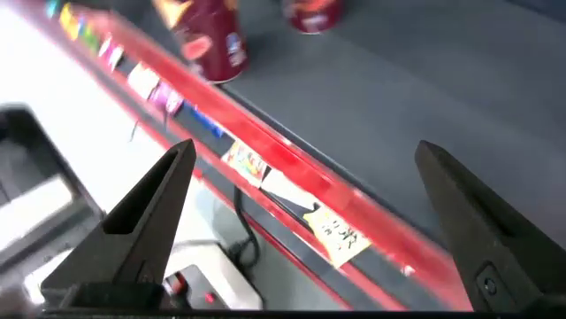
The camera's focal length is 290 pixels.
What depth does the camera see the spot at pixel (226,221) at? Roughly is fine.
45in.
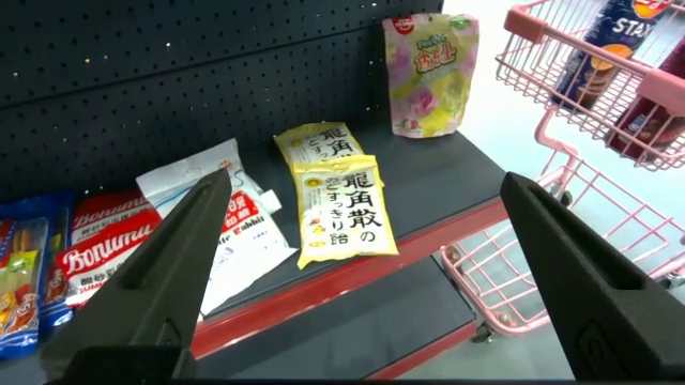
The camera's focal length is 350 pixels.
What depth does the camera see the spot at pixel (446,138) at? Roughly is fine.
25in.
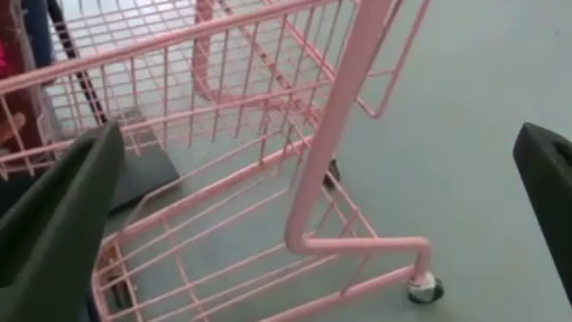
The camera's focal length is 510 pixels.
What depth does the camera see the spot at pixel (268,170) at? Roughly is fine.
50in.
